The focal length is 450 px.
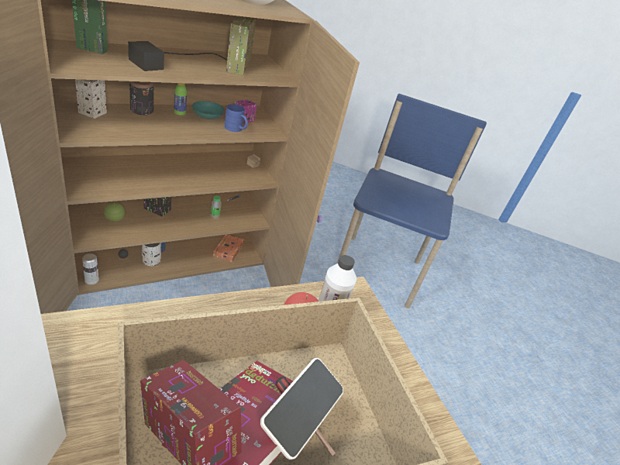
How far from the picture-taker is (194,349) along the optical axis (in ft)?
2.437

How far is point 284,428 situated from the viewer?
61.0cm

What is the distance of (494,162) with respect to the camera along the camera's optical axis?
9.543 ft

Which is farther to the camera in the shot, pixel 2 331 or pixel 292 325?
pixel 292 325

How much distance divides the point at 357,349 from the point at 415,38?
93.48 inches

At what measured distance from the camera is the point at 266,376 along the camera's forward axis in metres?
0.717

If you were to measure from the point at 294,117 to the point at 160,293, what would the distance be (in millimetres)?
941

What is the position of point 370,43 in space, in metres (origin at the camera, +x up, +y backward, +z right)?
(1.160, -2.771, 0.369)

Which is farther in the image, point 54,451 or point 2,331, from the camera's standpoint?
point 54,451

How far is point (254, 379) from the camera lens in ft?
2.323

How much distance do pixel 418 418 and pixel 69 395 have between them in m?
0.520

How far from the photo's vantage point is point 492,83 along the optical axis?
8.765ft

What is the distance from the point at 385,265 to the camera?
7.996 feet

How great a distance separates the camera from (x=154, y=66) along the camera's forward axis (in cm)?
148.5

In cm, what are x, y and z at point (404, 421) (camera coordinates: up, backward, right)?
(-28.3, -67.6, 14.1)

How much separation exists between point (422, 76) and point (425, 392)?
2368 mm

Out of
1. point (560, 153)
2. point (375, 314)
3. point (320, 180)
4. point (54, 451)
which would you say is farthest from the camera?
point (560, 153)
